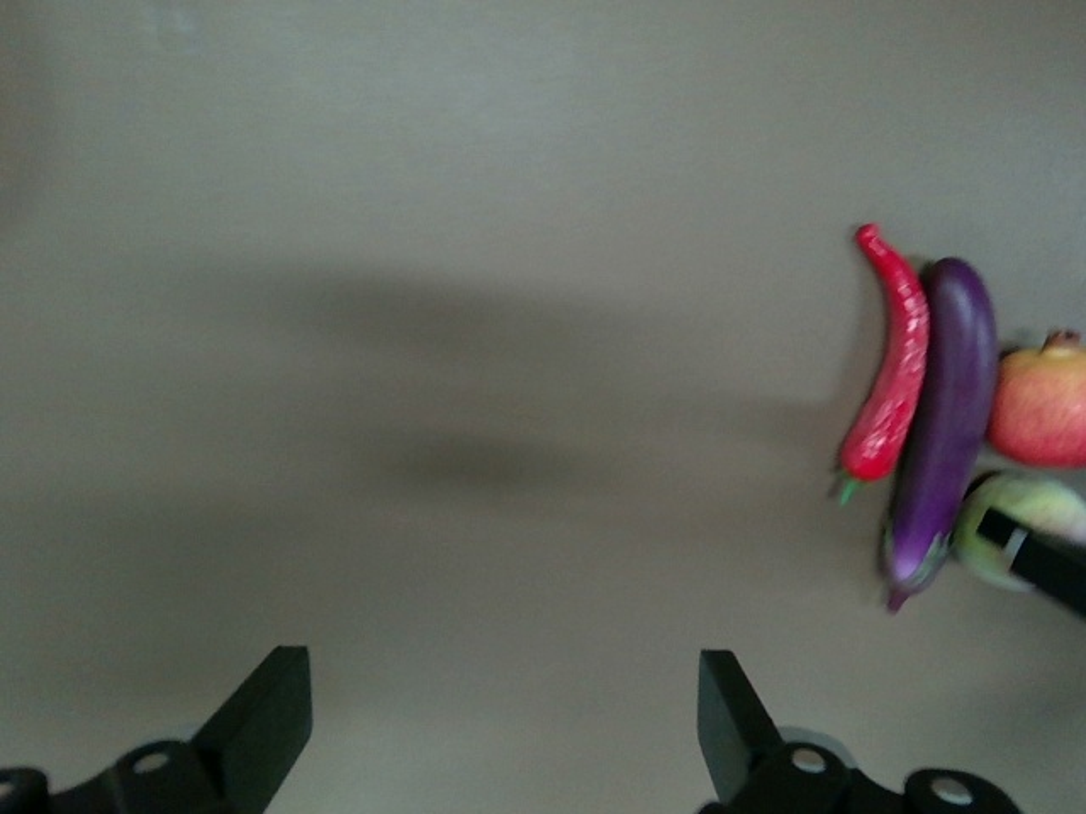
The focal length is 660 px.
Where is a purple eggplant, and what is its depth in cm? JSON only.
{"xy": [944, 445], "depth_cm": 41.1}
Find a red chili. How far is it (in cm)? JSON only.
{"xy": [873, 445], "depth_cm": 41.0}
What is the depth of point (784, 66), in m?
0.349
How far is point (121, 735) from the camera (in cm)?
41.0
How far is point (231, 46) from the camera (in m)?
0.308
